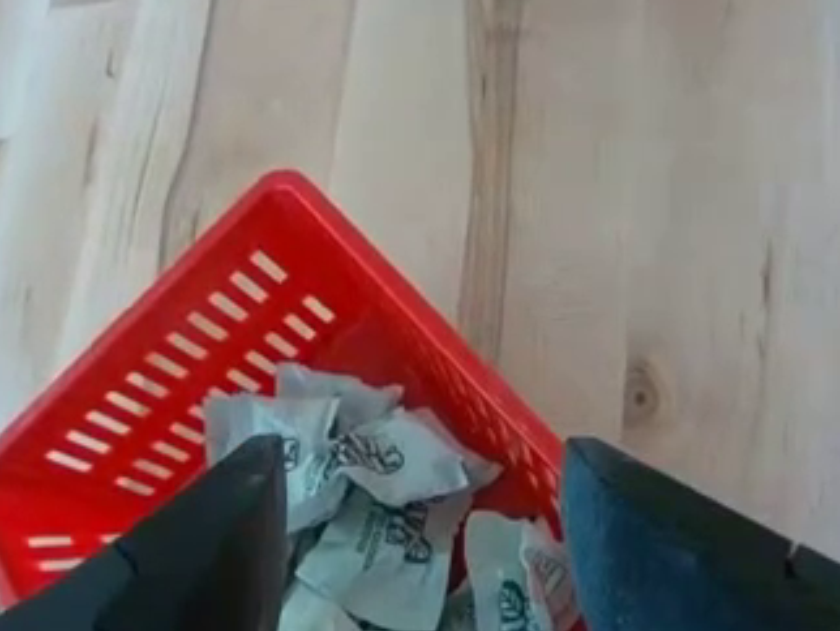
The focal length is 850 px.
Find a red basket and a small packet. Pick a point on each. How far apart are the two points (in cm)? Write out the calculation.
Red basket: at (280, 290), depth ≈ 21.2 cm
Small packet: at (379, 561), depth ≈ 18.2 cm
Difference across the image ≈ 6.4 cm
Depth difference = 21.2 - 18.2 = 3.0 cm
Distance = √(difference across the image² + depth difference²) = √(6.4² + 3.0²) = 7.1 cm
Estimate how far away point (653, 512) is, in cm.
8.2
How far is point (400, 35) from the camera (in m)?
0.260
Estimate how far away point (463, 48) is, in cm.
25.0
